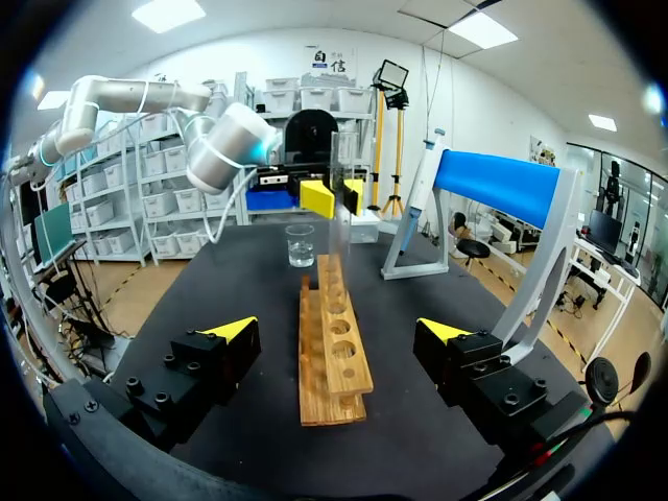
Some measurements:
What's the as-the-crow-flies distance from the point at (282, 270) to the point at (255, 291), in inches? About 3.6 in.
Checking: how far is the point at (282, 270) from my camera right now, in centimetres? About 48.0 cm from the camera.
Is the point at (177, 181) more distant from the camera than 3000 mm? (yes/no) no
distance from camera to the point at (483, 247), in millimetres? It's roughly 1599 mm from the lens.
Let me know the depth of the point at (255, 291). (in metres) 0.402 m or so.
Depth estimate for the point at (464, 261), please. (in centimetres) The camera is 213.4 cm from the point at (464, 261).
